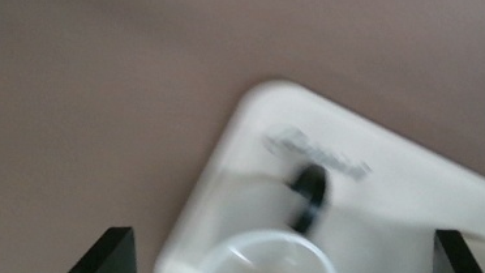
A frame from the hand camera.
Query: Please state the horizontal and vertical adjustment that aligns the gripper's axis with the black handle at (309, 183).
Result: Right 5 millimetres, down 53 millimetres.
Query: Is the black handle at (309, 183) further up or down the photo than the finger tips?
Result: Up.
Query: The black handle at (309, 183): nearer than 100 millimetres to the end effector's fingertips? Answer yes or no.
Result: No.
